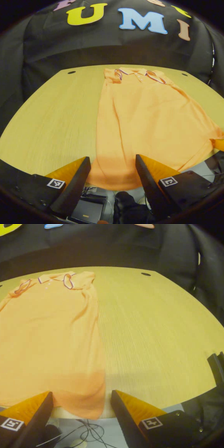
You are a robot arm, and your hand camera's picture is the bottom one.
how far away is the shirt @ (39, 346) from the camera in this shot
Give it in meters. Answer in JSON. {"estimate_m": 0.184}
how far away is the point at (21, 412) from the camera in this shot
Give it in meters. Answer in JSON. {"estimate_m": 0.067}
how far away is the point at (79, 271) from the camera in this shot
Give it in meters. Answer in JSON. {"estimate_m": 0.533}
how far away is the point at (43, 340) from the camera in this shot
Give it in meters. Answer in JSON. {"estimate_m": 0.197}
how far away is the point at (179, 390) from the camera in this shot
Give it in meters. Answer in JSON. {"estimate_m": 0.156}
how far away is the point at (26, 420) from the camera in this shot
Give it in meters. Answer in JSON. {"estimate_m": 0.057}
